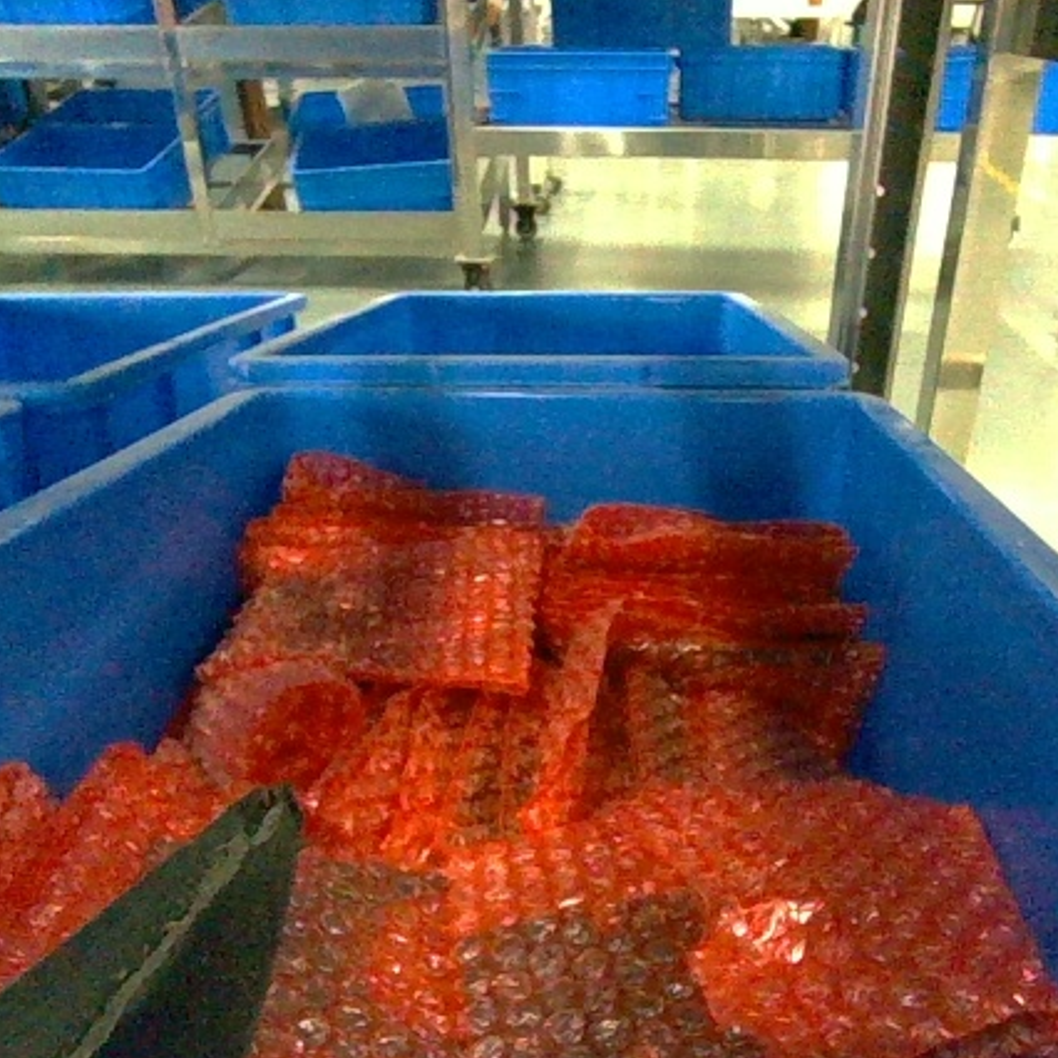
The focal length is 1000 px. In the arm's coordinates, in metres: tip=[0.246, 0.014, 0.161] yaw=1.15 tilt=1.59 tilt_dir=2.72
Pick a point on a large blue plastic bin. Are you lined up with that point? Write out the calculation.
Large blue plastic bin: at (40, 642)
Going straight down, the gripper lands: below the picture
Error right in the picture ≈ -0.196 m
Error up in the picture ≈ 0.200 m
Picture right, in the arm's axes = (cos(yaw), sin(yaw)) = (cos(1.15), sin(1.15)) = (0.408, 0.913)
Picture up, in the arm's axes = (-sin(yaw), cos(yaw)) = (-0.913, 0.408)
Move = error right × picture right + error up × picture up = -0.196 × (0.408, 0.913) + 0.200 × (-0.913, 0.408) = (-0.263, -0.097) m
Goal = tip + move = (0.246, 0.014) + (-0.263, -0.097) = (-0.017, -0.083) m
Distance to move = √((-0.263)² + (-0.097)²) = 0.280 m
Lined up (within 0.02 m)? 0.280 ≥ 0.02, so no
